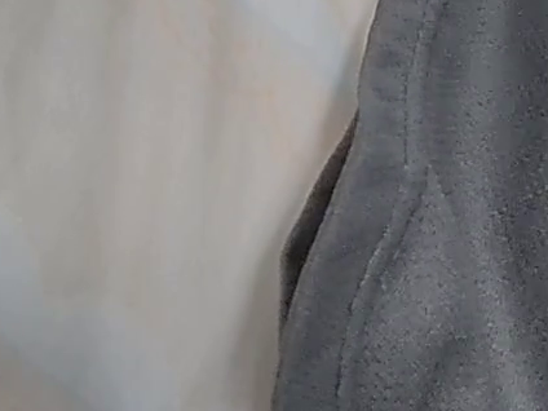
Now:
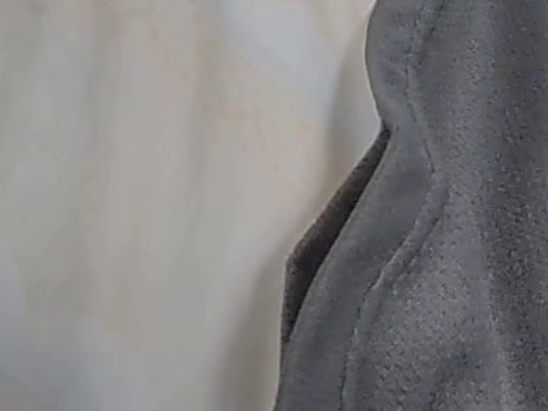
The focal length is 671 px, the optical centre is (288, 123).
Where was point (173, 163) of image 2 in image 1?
[187, 141]
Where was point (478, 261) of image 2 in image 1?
[495, 236]
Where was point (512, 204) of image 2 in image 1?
[527, 179]
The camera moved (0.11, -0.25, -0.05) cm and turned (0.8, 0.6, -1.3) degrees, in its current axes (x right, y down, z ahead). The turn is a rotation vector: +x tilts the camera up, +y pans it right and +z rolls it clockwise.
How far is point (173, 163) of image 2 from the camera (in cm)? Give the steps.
In image 1: (187, 141)
Lens distortion: small
With the camera's turn undone = (187, 141) rotated by (-0.8, -0.6, 1.3) degrees = (179, 148)
Disparity in y = 148 - 163 = -15 px
Pixels from centre = 148 - 123 = 25 px
Depth = (focal length * move down - pixels from centre * move ahead) / disparity = (671 * (-0.25) - 25 * (-0.05)) / (-15) = (-167.75 - (-1.25)) / (-15) = -166.5 / (-15) = 11.1 cm
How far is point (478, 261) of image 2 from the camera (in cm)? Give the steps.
In image 1: (495, 236)
Lens distortion: too large to triangulate
Estimated depth ~ 12.8 cm
